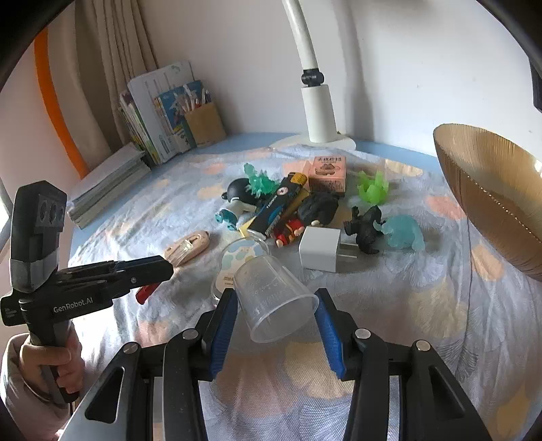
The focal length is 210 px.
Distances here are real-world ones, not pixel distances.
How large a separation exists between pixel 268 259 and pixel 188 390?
0.308 feet

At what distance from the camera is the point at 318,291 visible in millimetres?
112

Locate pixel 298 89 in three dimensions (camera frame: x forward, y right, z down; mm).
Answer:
(359, 51, -323)

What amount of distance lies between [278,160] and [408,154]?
227mm

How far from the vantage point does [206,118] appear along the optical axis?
1.636ft

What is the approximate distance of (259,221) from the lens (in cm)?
19.4

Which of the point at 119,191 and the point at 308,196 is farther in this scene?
the point at 119,191

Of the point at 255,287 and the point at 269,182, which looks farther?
the point at 269,182

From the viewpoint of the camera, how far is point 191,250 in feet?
0.68

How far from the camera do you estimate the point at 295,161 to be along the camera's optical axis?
0.928 feet

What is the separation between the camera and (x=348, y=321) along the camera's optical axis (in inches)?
3.40

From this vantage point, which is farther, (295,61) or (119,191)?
(119,191)

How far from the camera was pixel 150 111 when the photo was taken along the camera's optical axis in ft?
1.49

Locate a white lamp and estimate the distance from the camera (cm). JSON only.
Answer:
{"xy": [322, 112], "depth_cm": 28.8}

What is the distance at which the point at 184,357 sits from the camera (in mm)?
62

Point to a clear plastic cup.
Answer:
[273,304]

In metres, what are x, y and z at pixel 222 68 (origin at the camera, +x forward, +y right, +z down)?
(0.420, -0.143, -0.477)

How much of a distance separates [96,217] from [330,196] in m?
0.62

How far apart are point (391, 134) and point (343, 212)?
23.8cm

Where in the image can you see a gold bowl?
(491, 193)
